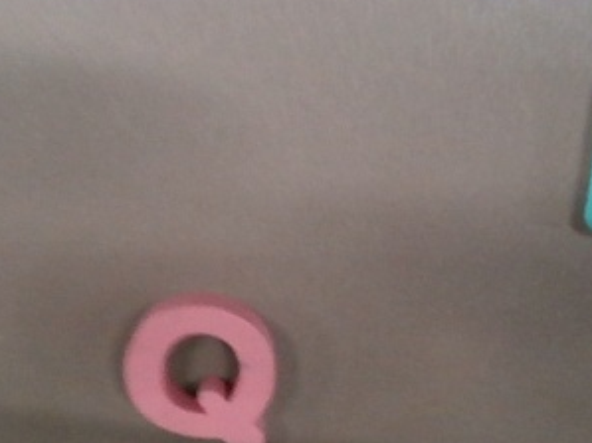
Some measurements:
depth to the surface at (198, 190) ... 161 mm
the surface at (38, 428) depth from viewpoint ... 172 mm
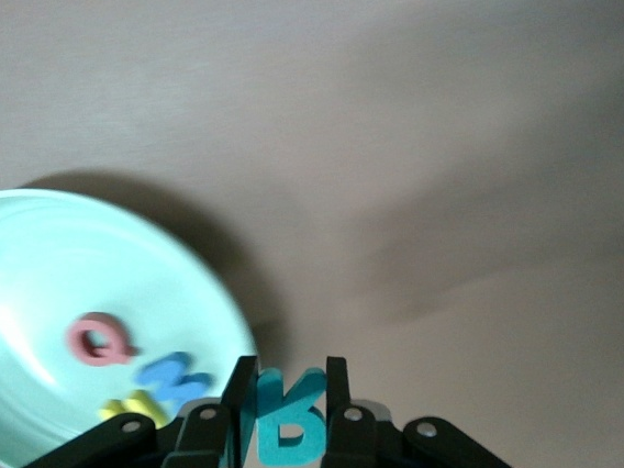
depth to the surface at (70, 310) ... 245 mm
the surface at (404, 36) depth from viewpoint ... 183 mm
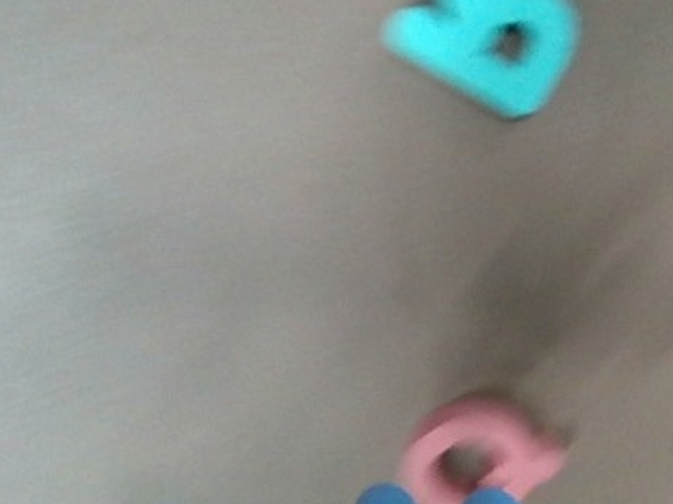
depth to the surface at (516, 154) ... 184 mm
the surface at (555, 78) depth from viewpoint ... 175 mm
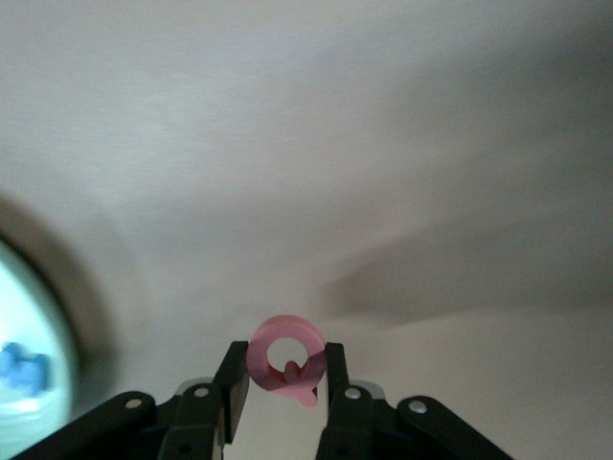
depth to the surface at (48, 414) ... 253 mm
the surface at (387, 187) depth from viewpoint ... 179 mm
